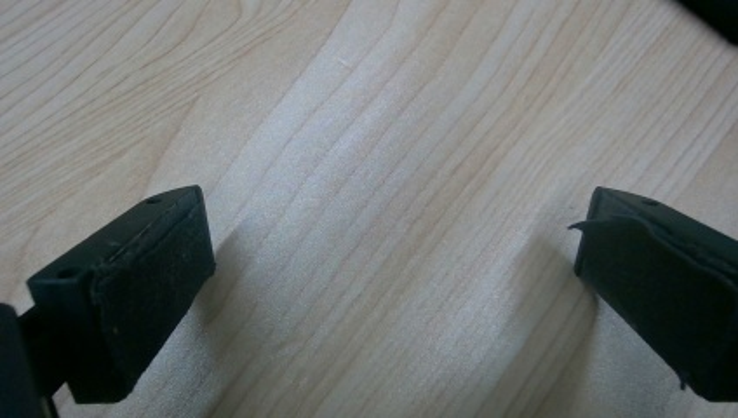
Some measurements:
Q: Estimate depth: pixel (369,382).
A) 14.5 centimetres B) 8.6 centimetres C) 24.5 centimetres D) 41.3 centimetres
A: B)
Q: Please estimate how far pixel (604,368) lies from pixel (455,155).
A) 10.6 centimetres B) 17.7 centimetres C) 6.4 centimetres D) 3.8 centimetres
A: C)
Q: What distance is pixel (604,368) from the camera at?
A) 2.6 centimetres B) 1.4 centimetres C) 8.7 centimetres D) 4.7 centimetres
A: C)
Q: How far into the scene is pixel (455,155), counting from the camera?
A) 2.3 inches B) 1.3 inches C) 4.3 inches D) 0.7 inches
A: C)
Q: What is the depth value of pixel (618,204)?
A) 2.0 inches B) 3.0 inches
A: B)
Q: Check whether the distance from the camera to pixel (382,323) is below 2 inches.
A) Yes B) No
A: B)
